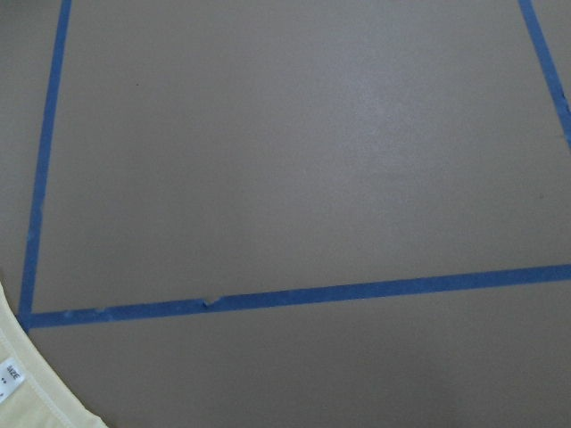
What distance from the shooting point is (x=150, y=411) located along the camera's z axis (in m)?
0.254

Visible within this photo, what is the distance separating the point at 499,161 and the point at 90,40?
1.157ft

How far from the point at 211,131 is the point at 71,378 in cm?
19.6

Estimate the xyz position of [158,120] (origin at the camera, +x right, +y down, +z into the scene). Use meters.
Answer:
(-0.102, -0.073, 0.329)

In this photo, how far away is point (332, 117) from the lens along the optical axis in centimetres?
31.7

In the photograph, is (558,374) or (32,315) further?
(32,315)

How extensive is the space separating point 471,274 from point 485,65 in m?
0.167

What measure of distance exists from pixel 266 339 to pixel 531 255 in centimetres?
18.1

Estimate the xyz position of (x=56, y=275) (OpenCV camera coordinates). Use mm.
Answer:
(-162, 45, 291)

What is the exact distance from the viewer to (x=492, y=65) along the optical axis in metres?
0.320

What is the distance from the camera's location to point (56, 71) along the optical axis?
0.356m

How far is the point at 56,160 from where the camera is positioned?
0.325 meters

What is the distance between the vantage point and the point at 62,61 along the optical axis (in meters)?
0.360

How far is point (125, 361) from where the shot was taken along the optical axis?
26.5cm

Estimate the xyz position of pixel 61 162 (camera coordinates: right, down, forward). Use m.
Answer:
(-0.177, -0.039, 0.324)

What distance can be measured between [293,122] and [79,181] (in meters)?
0.170

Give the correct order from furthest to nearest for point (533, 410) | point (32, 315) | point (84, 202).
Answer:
point (84, 202) → point (32, 315) → point (533, 410)

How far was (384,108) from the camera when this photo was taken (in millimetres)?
316

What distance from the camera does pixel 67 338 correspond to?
0.274 meters

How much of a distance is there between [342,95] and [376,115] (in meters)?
0.032

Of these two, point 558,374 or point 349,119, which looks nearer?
point 558,374

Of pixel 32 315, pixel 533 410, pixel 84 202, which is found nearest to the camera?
pixel 533 410

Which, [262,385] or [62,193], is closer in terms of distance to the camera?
[262,385]
